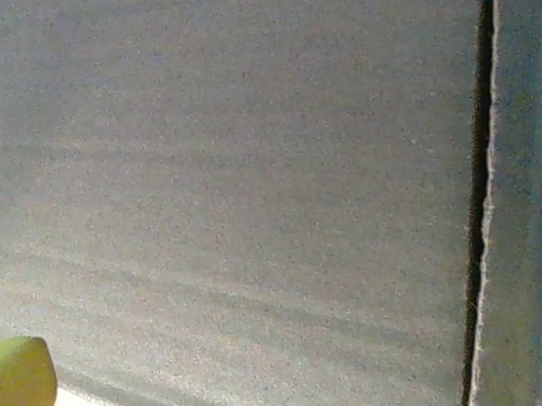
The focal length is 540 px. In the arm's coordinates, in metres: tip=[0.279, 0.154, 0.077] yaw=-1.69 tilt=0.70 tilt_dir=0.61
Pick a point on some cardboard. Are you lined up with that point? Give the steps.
Cardboard: pixel (196, 77)
Spot straight below the gripper: (356, 341)
Error right in the picture ~ -0.040 m
Error up in the picture ~ 0.058 m
Picture right, in the arm's axes = (cos(yaw), sin(yaw)) = (cos(-1.69), sin(-1.69)) = (-0.119, -0.993)
Picture up, in the arm's axes = (-sin(yaw), cos(yaw)) = (0.993, -0.119)
Move = error right * picture right + error up * picture up = -0.040 * (-0.119, -0.993) + 0.058 * (0.993, -0.119) = (0.062, 0.033) m
New position = tip + move = (0.279, 0.154) + (0.062, 0.033) = (0.341, 0.187) m
Length of the move = sqrt(0.062**2 + 0.033**2) = 0.070 m
Lined up (within 0.02 m)? 0.070 >= 0.02, so no
